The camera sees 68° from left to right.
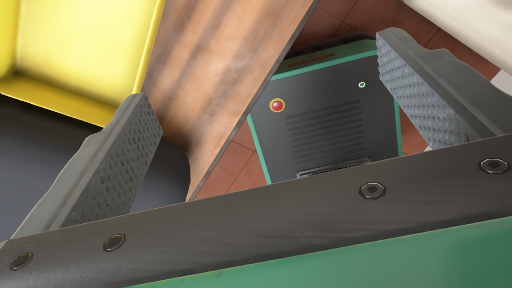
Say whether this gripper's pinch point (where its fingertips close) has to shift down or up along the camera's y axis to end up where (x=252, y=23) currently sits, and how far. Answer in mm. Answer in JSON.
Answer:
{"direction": "up", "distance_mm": 137}

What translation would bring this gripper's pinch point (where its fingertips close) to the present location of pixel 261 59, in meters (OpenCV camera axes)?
(0.005, -0.093, 0.364)

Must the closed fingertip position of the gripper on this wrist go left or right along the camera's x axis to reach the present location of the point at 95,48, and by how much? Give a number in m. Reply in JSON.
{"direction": "left", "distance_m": 0.228}

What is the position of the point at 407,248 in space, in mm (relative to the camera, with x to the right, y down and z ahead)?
(22, 15, 55)

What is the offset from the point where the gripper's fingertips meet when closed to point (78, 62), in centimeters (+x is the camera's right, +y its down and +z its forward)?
(-25.7, -8.9, 36.2)

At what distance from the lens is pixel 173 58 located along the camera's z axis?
546 mm

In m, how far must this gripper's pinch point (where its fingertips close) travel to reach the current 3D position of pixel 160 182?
0.373

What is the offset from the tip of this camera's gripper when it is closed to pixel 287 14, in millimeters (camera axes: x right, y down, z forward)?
(40, -147, 331)

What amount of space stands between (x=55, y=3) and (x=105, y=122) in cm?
16.8

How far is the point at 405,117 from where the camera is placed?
1.477m

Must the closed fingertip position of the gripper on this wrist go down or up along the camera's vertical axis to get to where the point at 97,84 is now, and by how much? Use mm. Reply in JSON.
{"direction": "up", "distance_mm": 60}

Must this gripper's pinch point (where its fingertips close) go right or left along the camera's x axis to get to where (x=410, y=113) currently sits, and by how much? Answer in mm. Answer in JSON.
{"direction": "right", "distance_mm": 56}

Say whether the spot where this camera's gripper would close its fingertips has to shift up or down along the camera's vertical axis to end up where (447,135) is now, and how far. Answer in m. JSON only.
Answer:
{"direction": "down", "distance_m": 0.026}

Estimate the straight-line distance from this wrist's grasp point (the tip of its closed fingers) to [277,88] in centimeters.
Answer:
96.7

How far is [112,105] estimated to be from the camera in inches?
22.86

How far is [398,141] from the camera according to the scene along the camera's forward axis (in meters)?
1.238

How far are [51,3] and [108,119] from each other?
16.8cm

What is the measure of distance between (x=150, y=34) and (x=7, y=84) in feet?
0.745

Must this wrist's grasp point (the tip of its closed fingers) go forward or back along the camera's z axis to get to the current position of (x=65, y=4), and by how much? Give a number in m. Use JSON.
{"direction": "forward", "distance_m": 0.321}

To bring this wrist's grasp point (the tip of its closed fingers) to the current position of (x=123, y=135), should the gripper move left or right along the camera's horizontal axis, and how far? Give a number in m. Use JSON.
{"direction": "left", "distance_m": 0.056}
